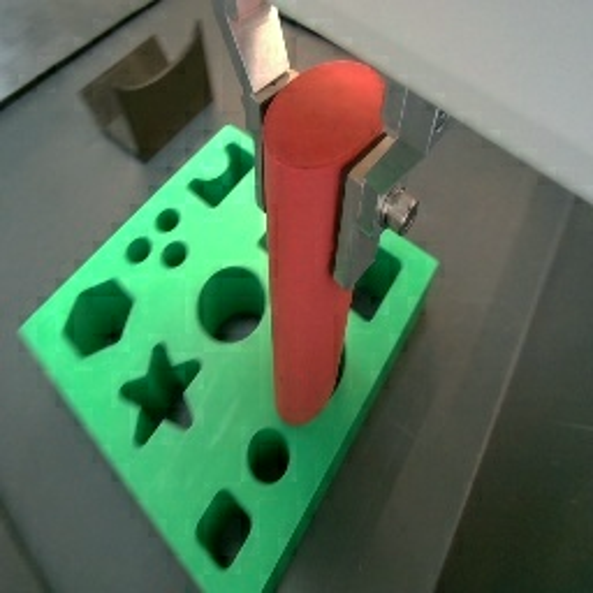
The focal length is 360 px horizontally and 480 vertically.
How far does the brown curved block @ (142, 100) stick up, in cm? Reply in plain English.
The brown curved block @ (142, 100) rises 6.8 cm from the table.
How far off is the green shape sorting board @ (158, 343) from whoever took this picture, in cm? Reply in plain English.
Measured from the camera, the green shape sorting board @ (158, 343) is 26.1 cm away.
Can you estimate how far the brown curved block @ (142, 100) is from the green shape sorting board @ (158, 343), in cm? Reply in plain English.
distance from the green shape sorting board @ (158, 343) to the brown curved block @ (142, 100) is roughly 23.6 cm
